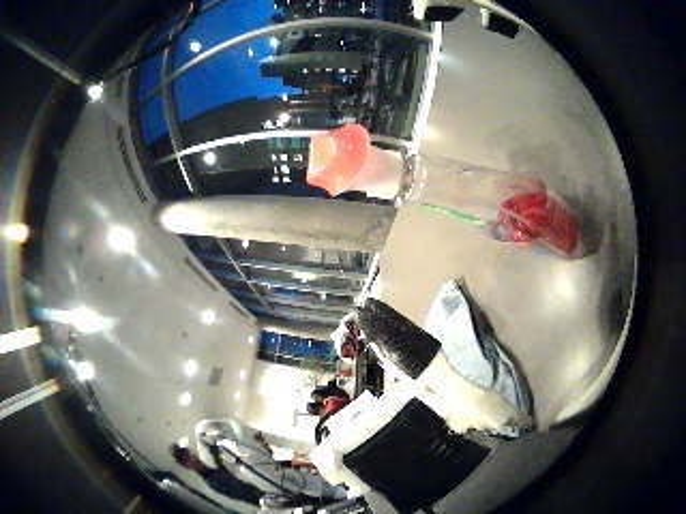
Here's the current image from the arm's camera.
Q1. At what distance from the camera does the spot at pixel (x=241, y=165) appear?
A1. 8.0 feet

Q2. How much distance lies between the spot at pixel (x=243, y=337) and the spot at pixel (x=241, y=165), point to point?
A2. 19.0 feet

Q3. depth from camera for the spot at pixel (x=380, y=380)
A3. 6.6 feet

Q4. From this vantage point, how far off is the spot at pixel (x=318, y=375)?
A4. 17.8 feet

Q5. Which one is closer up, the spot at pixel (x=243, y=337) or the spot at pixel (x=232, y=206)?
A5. the spot at pixel (x=232, y=206)

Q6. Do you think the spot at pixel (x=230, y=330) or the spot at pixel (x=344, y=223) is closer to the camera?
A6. the spot at pixel (x=344, y=223)

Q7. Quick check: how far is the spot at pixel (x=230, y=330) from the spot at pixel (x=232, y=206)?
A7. 15.7 feet

